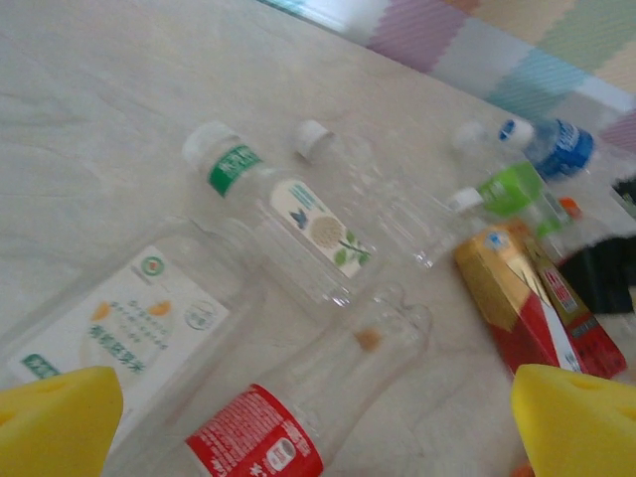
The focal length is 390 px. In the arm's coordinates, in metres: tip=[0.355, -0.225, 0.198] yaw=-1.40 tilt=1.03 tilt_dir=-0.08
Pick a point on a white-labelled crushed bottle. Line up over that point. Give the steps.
White-labelled crushed bottle: pixel (134, 323)
Spot straight below the gripper: (221, 426)
Gap right in the image ≈ -0.050 m
Gap up in the image ≈ 0.047 m
Image right, in the arm's axes = (cos(yaw), sin(yaw)) = (cos(-1.40), sin(-1.40)) = (0.170, -0.985)
Image up, in the arm's axes = (-sin(yaw), cos(yaw)) = (0.985, 0.170)
Move = gap right × image right + gap up × image up = -0.050 × (0.170, -0.985) + 0.047 × (0.985, 0.170) = (0.038, 0.057) m
Goal = tip + move = (0.355, -0.225) + (0.038, 0.057) = (0.393, -0.168) m
Length of the move = √(0.038² + 0.057²) = 0.069 m
Lined up already (within 0.02 m)? 0.069 ≥ 0.02, so no
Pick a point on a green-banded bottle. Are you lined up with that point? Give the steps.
Green-banded bottle: pixel (283, 214)
Spot straight below the gripper: (221, 426)
Gap right in the image ≈ 0.025 m
Gap up in the image ≈ 0.126 m
Image right, in the arm's axes = (cos(yaw), sin(yaw)) = (cos(-1.40), sin(-1.40)) = (0.170, -0.985)
Image up, in the arm's axes = (-sin(yaw), cos(yaw)) = (0.985, 0.170)
Move = gap right × image right + gap up × image up = 0.025 × (0.170, -0.985) + 0.126 × (0.985, 0.170) = (0.128, -0.003) m
Goal = tip + move = (0.355, -0.225) + (0.128, -0.003) = (0.483, -0.228) m
Length of the move = √(0.128² + (-0.003)²) = 0.128 m
Lined up (within 0.02 m)? 0.128 ≥ 0.02, so no
